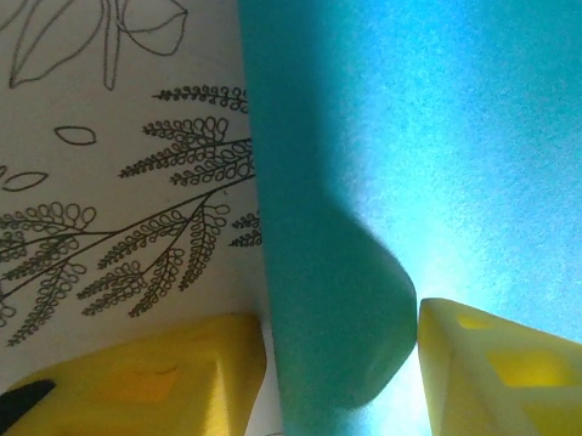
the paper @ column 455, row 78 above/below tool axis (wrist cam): Up: 47 mm
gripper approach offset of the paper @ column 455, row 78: 11 mm
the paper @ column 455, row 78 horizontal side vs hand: Right
